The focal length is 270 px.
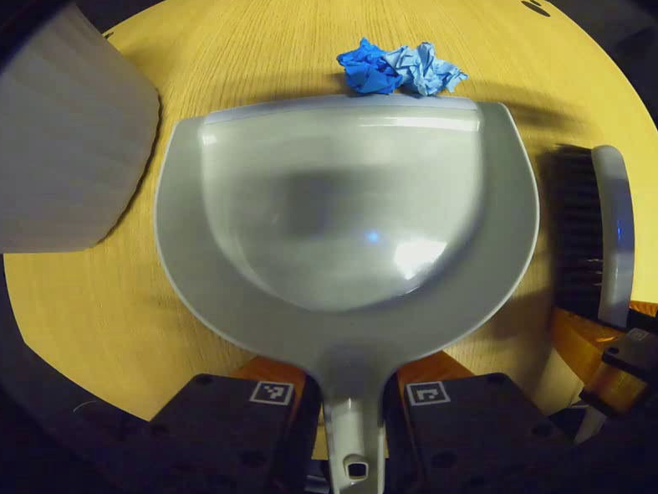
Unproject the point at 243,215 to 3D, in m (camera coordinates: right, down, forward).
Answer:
(-0.049, -0.020, 0.145)

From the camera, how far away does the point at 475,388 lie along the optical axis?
0.215ft

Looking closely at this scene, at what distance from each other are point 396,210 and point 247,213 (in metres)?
0.083

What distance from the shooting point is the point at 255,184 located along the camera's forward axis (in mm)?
143

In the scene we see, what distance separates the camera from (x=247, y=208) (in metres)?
0.144

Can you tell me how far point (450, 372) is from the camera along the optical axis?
0.084 m

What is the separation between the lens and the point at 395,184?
0.137 metres

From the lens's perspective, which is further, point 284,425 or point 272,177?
point 272,177

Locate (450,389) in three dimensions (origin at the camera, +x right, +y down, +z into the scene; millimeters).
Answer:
(38, 54, 68)

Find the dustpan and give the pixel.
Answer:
[350,210]

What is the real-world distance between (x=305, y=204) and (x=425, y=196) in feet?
0.219

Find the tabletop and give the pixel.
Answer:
(90, 319)

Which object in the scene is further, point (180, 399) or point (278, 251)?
point (278, 251)

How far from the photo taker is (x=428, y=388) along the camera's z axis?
0.071 m

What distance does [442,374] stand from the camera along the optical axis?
83 millimetres

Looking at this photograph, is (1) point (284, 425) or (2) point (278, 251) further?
(2) point (278, 251)

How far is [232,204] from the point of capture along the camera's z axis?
0.474 ft

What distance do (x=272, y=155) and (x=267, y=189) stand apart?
23 mm

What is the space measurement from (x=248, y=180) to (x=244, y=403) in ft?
0.413
